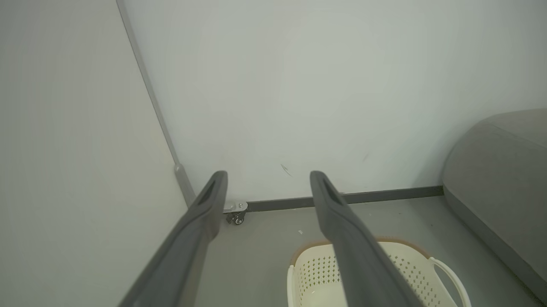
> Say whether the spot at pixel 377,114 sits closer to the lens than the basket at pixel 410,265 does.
Nope
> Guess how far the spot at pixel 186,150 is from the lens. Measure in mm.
635 millimetres
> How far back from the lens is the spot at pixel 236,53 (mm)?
507 millimetres
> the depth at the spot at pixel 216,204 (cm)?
8.5 centimetres
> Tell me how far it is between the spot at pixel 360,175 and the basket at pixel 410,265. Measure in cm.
30.7 centimetres
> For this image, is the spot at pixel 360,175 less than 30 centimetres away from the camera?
Nope
